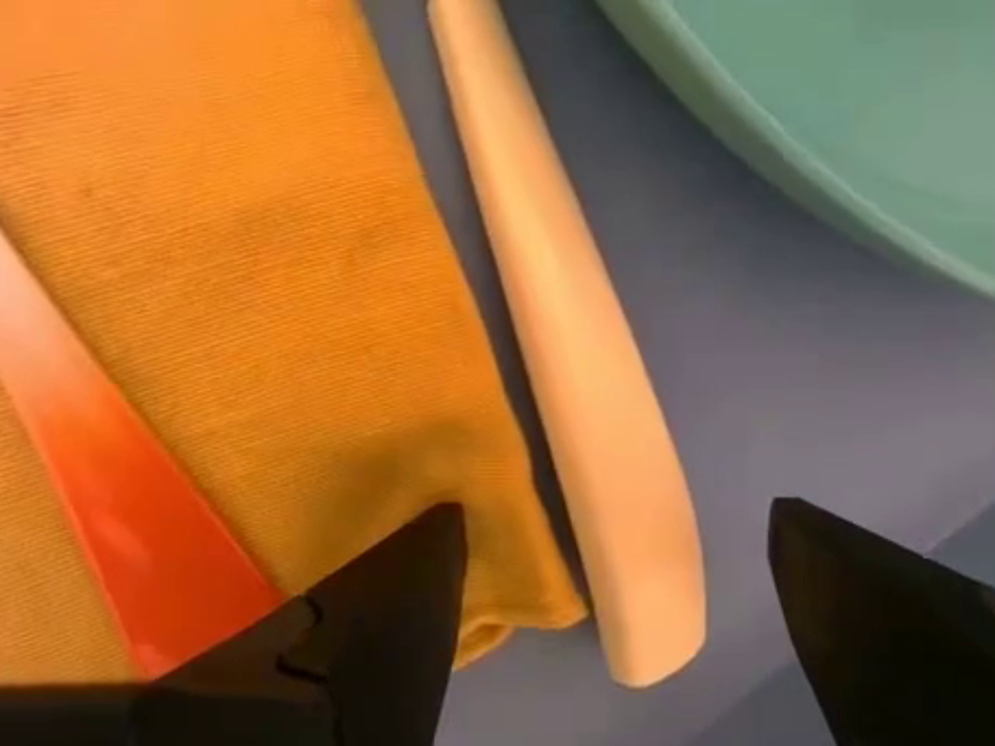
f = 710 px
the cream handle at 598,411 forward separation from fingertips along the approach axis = 0.006 meters
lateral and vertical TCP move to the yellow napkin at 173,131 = 0.060 meters to the left, 0.057 meters up
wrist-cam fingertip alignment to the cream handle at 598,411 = 0.002 meters to the left, 0.016 meters up
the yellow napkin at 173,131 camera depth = 0.095 meters
